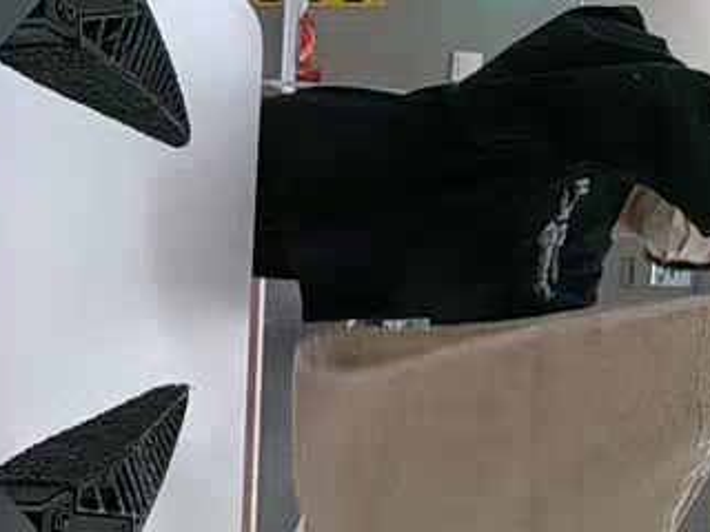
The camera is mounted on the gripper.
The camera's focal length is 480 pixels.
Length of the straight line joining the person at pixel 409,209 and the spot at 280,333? 3.17 metres
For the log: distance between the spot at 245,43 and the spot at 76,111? 0.31 metres
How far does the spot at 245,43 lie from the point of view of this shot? 0.58 metres
